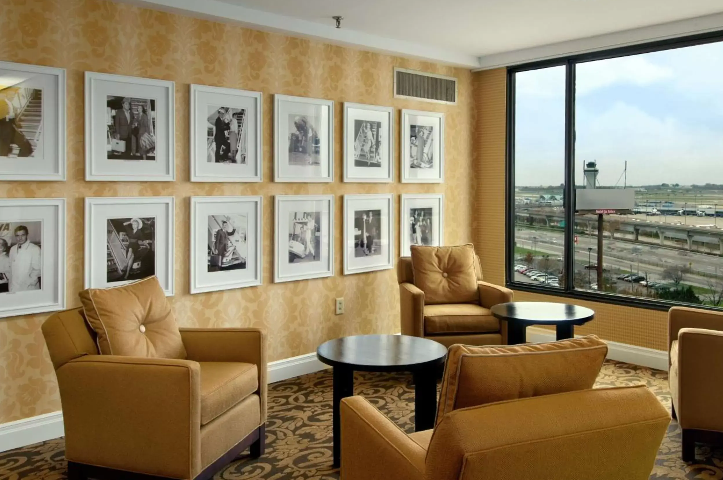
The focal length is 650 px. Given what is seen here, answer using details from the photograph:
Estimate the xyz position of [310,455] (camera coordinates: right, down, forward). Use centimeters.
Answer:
(-28, 119, 358)

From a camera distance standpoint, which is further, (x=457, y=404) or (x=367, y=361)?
(x=367, y=361)

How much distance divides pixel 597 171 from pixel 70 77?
4248mm

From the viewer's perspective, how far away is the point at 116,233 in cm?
415

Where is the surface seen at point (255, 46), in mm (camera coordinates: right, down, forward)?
(-779, -1428, 4841)

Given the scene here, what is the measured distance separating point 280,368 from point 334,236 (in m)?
1.16

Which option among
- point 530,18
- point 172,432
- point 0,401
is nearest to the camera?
point 172,432

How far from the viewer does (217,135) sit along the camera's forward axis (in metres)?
4.64

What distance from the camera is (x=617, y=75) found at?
5561 mm

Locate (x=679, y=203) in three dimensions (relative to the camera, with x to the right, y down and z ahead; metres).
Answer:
(2.59, -0.29, 5.23)

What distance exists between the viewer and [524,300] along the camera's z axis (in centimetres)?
632

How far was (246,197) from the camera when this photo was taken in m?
4.80

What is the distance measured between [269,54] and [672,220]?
11.4ft

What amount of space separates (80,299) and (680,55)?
472 centimetres

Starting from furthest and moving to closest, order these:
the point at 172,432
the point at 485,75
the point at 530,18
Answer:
1. the point at 485,75
2. the point at 530,18
3. the point at 172,432

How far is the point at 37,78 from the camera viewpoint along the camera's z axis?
3806mm

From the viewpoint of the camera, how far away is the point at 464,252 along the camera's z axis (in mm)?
5584

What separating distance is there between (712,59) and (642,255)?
1635mm

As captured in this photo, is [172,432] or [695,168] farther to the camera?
[695,168]

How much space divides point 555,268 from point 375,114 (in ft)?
7.29

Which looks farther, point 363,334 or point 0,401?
point 363,334

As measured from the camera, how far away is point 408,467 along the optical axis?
6.61ft

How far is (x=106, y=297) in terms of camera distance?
3.28m
